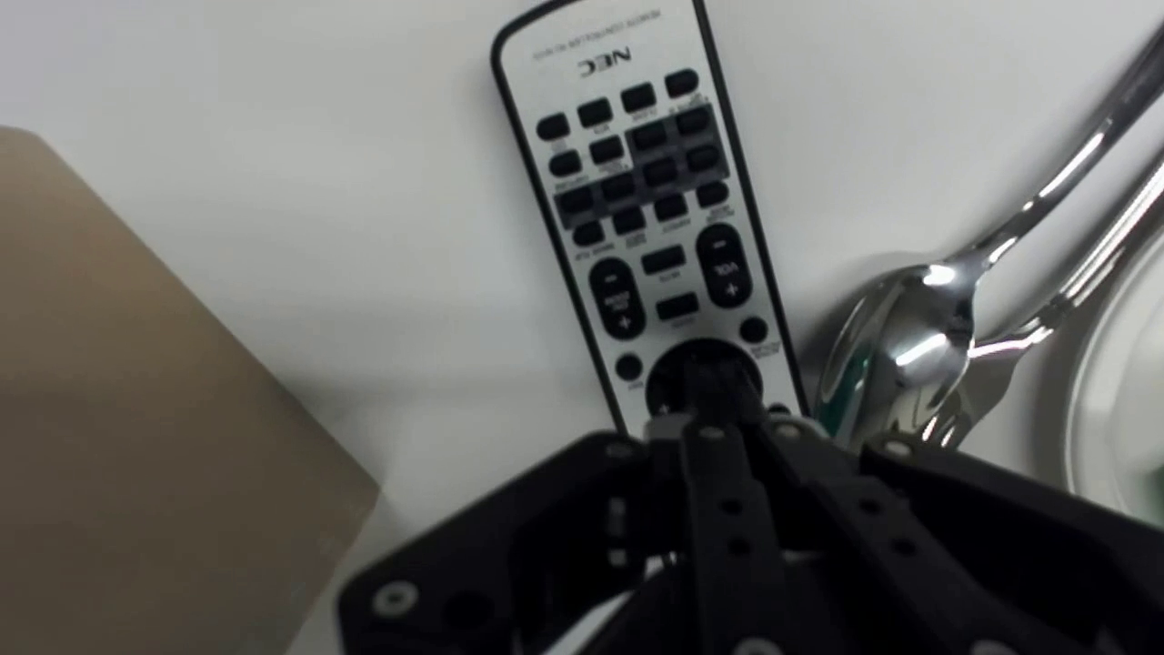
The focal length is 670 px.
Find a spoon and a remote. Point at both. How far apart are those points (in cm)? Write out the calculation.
Spoon: at (900, 349), depth ~ 17.7 cm
Remote: at (648, 245), depth ~ 16.7 cm
Gap in the image plane ~ 7.3 cm
Depth gap = 17.7 - 16.7 = 1.0 cm
Total distance = sqrt(gap in the image plane**2 + depth gap**2) = sqrt(7.3**2 + 1.0**2) = 7.4 cm
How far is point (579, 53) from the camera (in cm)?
15.5
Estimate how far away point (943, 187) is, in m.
0.180
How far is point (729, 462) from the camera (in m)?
0.114
